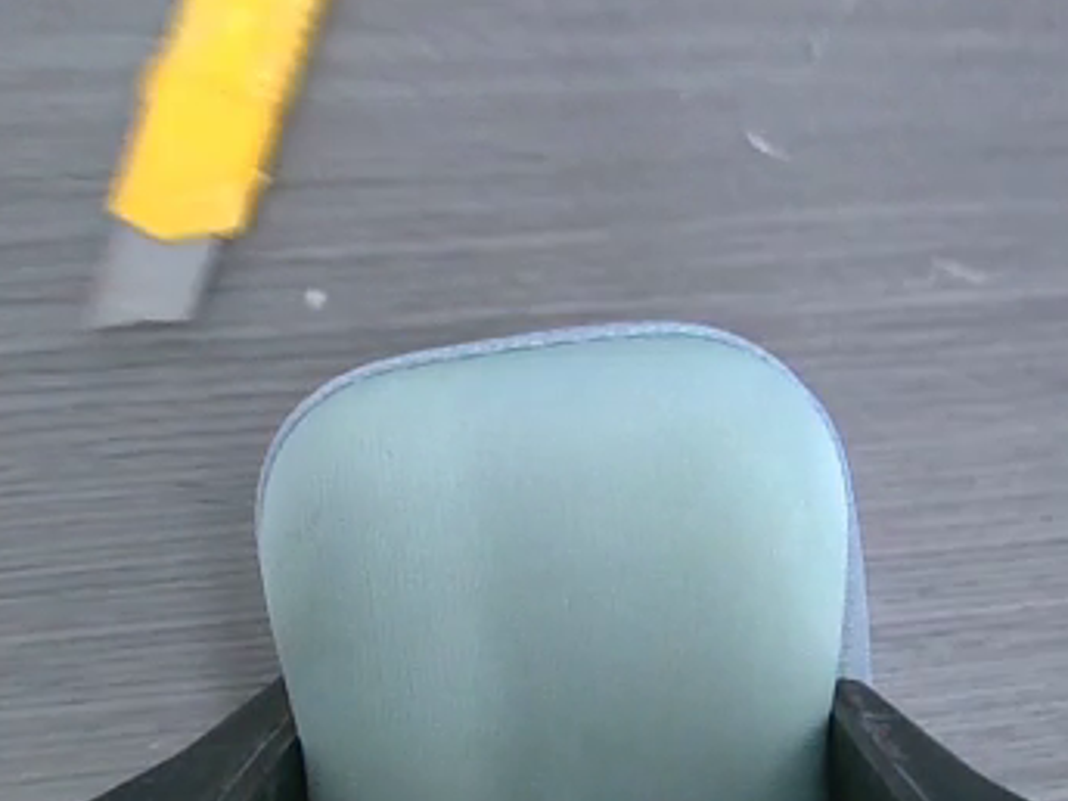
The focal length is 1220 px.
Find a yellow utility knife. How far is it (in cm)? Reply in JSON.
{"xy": [221, 79], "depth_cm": 22.1}
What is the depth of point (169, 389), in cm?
22.6
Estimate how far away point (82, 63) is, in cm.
22.7
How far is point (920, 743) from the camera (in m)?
0.119
